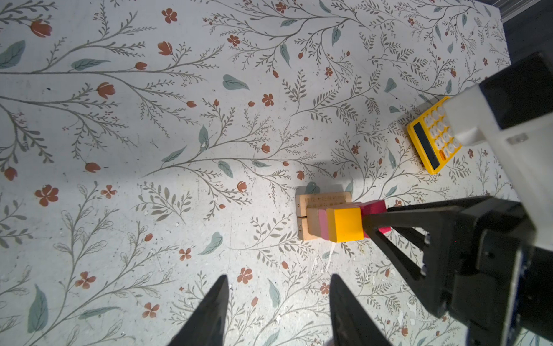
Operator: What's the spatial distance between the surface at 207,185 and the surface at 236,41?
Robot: My estimate is 0.174 m.
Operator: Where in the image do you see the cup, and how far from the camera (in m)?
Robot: I'd need a view that shows the cup, and this one doesn't.
